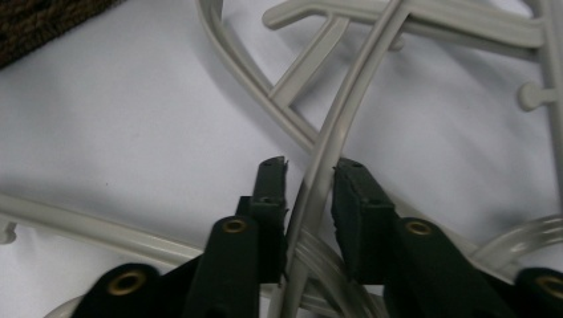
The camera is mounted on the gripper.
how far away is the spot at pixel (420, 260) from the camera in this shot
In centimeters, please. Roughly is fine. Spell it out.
five centimetres
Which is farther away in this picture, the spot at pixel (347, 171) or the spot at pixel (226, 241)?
the spot at pixel (347, 171)
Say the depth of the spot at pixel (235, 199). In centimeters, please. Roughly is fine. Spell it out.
thirteen centimetres
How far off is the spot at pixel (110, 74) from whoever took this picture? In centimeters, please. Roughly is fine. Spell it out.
sixteen centimetres
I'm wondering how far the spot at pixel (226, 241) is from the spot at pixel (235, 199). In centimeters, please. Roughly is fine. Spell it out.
seven centimetres
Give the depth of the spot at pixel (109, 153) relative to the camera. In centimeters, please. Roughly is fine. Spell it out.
fifteen centimetres
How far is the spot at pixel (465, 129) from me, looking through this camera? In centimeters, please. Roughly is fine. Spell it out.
thirteen centimetres
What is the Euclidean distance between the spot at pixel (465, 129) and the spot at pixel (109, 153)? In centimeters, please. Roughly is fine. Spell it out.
seventeen centimetres
